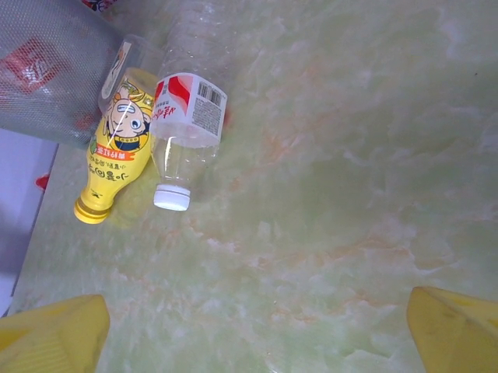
Query: Depth of the white cap at column 170, row 197 from the viewer? Measure in cm.
Result: 27.0
Query: Depth-wise, which is further back, the yellow bottle at column 118, row 153 or the labelled bottle at column 191, row 96?
Result: yellow bottle
Query: How wide does the hand have to open to take the white cap at column 170, row 197? Measure in cm.
Result: 2.1
Query: Measure the white cap at column 170, row 197 for me, longest side. Measure in cm.
Result: 3.2
Query: To grasp the yellow bottle at column 118, row 153, what opening width is needed? Measure in cm.
Result: 6.4
